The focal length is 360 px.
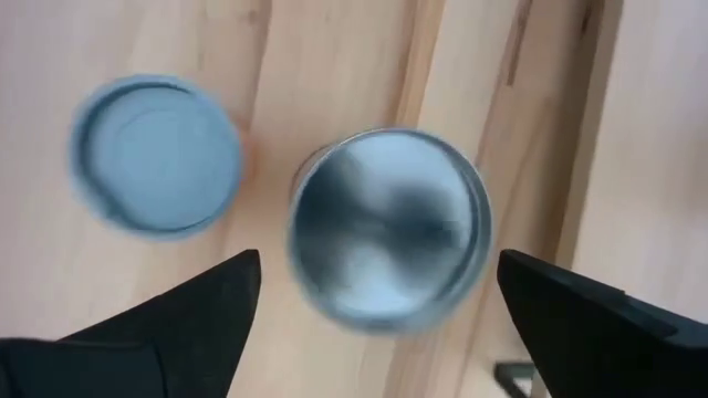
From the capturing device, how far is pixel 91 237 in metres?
0.193

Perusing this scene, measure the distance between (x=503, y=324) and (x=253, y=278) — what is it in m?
0.198

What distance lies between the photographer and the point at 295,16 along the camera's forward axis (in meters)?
0.195

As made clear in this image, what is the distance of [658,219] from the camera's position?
0.628 ft

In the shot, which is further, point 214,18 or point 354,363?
point 354,363

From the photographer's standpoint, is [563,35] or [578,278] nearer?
[578,278]

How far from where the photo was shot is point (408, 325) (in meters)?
0.127

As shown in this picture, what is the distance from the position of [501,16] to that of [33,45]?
0.831 ft

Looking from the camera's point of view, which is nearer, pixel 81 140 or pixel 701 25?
pixel 81 140

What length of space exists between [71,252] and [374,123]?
181 millimetres

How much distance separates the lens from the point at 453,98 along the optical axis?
0.213 meters

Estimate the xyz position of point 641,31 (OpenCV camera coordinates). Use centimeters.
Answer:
(14.5, -8.5, 17.8)

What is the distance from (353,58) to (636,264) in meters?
0.193

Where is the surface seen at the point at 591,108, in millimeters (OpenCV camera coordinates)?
(127, -49, 188)

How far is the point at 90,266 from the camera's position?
0.194m

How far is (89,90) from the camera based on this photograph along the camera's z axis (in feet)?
0.605

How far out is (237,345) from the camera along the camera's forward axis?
3.45 inches

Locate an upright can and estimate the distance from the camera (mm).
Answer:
[389,228], 125 mm
